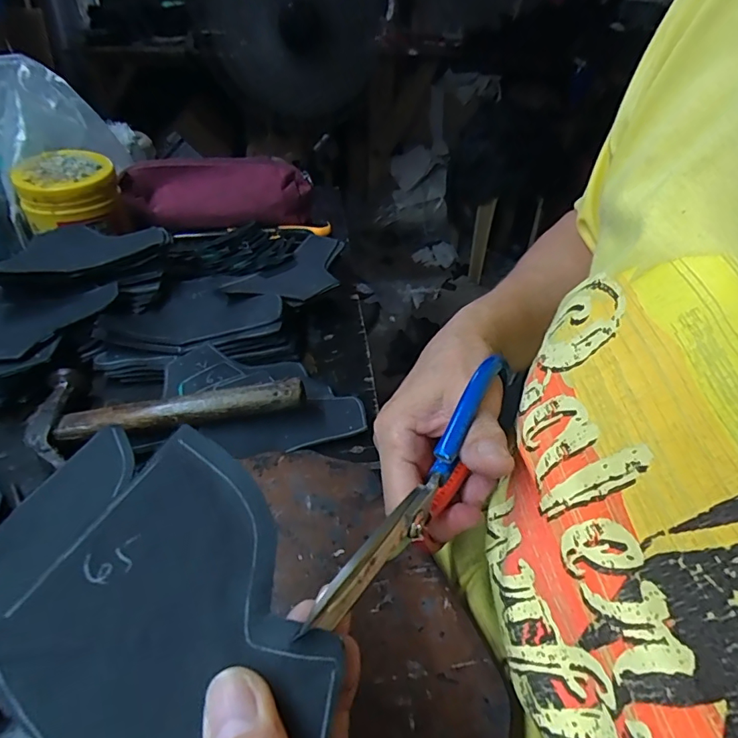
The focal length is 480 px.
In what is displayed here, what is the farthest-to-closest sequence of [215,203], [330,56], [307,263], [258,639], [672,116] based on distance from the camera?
[330,56]
[215,203]
[307,263]
[672,116]
[258,639]

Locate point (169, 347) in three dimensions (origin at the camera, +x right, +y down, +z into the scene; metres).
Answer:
(-0.167, -0.018, 0.397)

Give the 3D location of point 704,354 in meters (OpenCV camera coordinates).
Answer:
(0.106, -0.005, 0.150)

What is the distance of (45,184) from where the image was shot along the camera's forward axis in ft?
1.56

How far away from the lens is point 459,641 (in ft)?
0.74

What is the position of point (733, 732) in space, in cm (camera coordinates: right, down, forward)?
(9.1, 9.0, 11.8)

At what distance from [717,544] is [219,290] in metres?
0.39

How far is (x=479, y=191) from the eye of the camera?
63.27 inches

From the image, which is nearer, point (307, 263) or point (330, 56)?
point (307, 263)

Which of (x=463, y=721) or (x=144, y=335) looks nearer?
(x=463, y=721)

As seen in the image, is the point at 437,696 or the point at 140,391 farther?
the point at 140,391

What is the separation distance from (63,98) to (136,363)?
15.55 inches

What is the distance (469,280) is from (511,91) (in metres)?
0.67

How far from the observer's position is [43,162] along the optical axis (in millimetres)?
510

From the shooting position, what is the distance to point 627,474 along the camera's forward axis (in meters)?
0.16

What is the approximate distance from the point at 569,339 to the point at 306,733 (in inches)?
6.78

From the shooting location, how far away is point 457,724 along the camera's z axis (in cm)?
20.2

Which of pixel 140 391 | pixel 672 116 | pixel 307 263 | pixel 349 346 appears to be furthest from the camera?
pixel 307 263

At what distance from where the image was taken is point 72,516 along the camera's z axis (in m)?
0.26

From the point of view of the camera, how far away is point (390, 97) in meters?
1.60

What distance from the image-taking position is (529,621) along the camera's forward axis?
0.20 metres

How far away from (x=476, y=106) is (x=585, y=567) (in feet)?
6.12

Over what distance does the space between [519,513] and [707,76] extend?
0.19m
